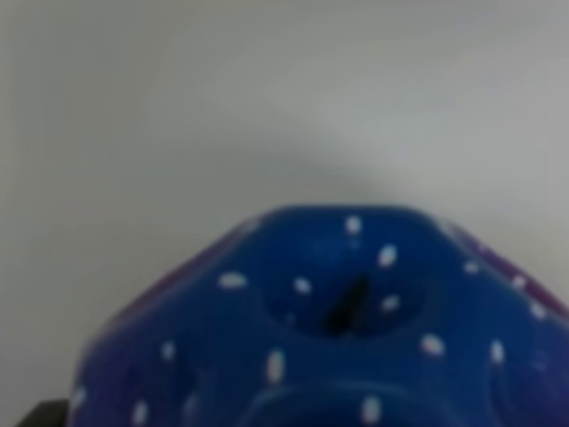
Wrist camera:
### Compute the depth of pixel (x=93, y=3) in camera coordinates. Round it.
The camera is 6 inches from pixel (x=93, y=3).

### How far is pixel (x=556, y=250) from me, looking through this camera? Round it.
Depth: 6 inches.

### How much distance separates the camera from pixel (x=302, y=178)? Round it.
It's about 6 inches away.

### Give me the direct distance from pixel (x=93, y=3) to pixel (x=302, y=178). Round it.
It's about 2 inches.

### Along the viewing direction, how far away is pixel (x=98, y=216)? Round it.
The camera is 6 inches from pixel (x=98, y=216).

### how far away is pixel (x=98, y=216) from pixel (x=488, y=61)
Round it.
It comes to 3 inches.

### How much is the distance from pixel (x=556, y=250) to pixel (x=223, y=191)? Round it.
I'd say 2 inches.

